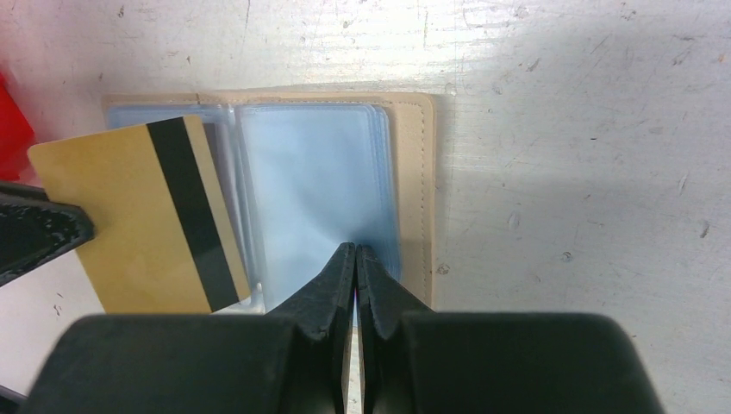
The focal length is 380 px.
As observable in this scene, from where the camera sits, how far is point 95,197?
0.430 feet

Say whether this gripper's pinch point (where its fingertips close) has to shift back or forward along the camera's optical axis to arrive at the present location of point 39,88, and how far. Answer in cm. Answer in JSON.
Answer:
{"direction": "forward", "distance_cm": 4.2}

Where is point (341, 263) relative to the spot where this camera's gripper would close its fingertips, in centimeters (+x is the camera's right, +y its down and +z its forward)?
(-0.3, 0.0, -3.2)

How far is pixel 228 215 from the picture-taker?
15.8 cm

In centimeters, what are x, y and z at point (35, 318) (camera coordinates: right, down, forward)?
(-23.8, 8.2, 26.9)

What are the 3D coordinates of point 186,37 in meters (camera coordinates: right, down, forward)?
(-0.072, -0.069, 0.152)

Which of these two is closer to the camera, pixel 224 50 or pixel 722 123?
pixel 722 123

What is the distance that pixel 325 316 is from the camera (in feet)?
0.249

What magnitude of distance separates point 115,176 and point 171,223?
2.6 cm

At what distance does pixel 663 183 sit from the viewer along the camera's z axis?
112 mm

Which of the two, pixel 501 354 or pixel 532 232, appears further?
pixel 532 232

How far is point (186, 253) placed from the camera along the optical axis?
151 millimetres

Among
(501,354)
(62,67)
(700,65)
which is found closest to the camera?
(501,354)

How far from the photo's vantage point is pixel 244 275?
168mm

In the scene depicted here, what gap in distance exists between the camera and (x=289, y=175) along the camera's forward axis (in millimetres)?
150

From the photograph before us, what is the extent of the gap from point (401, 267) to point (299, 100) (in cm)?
7.6

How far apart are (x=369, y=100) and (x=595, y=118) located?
73mm

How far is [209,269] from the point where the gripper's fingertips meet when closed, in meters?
0.062

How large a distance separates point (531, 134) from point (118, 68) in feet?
0.585

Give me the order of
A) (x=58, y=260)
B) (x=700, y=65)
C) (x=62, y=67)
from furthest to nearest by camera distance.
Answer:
(x=58, y=260), (x=62, y=67), (x=700, y=65)

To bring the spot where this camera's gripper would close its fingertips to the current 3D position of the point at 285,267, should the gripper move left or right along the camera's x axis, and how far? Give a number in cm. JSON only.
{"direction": "left", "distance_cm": 3.1}

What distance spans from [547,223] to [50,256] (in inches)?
6.65

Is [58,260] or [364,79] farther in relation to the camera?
[58,260]

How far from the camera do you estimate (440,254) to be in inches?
5.65

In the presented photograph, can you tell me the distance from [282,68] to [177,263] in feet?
0.287

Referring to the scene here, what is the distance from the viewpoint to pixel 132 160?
13.4 centimetres

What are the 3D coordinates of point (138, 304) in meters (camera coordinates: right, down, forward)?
(-0.089, 0.039, 0.146)
